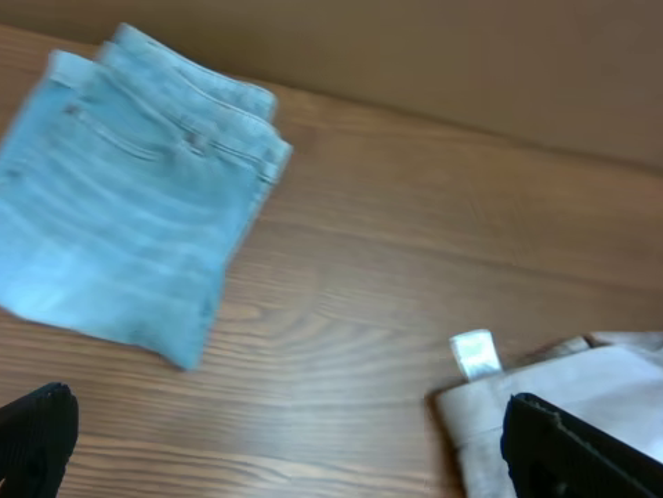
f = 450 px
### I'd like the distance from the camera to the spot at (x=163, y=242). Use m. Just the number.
0.365

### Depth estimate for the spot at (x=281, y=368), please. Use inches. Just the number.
15.4

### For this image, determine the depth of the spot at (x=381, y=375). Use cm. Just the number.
41.3

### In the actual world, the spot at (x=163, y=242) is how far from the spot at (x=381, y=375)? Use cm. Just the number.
22.6

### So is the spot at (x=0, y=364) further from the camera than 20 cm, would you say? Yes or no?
yes

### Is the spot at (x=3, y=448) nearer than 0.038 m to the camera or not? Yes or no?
no

